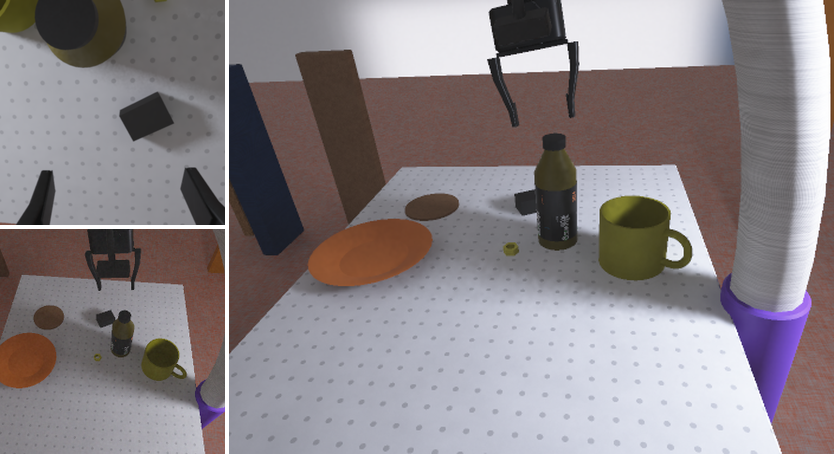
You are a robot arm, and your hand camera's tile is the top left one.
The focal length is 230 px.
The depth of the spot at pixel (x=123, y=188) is 0.314 meters.
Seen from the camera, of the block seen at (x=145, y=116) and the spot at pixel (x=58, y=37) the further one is the block seen at (x=145, y=116).
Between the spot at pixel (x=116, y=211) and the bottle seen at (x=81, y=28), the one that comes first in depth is the bottle seen at (x=81, y=28).
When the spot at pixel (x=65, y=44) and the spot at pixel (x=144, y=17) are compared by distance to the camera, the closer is the spot at pixel (x=65, y=44).
